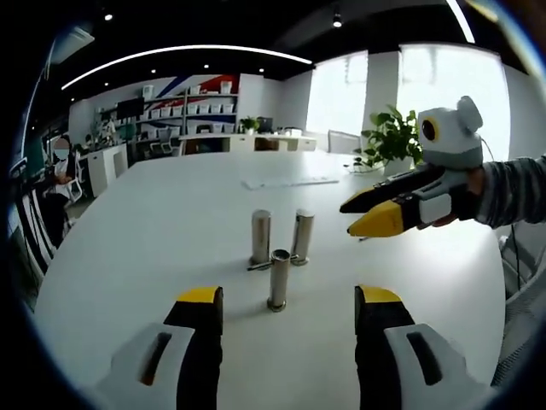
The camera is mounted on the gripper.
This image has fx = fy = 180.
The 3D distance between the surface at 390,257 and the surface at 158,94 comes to 605 centimetres.
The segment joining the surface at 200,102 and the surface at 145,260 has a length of 532 centimetres.
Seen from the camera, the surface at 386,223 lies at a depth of 14 centimetres.
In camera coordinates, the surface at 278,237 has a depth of 26 centimetres.
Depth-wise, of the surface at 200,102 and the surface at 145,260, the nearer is the surface at 145,260.
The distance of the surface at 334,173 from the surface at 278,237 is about 49 centimetres.
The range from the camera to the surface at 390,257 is 23 centimetres.
